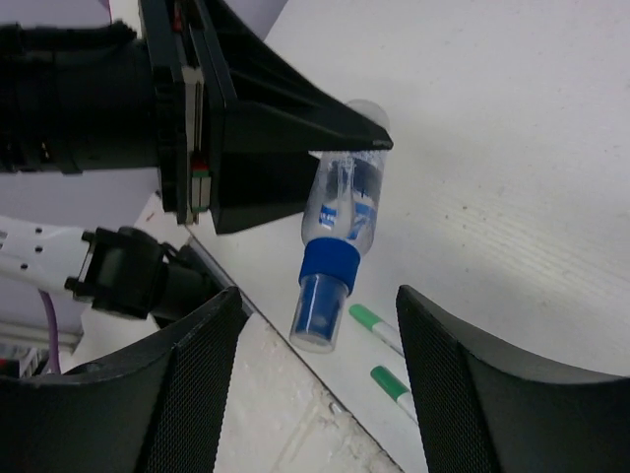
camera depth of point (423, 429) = 11.6 cm
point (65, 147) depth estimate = 15.0 cm
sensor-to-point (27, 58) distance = 13.7 cm
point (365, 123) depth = 17.4 cm
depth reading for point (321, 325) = 13.6 cm
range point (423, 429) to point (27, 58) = 18.4 cm
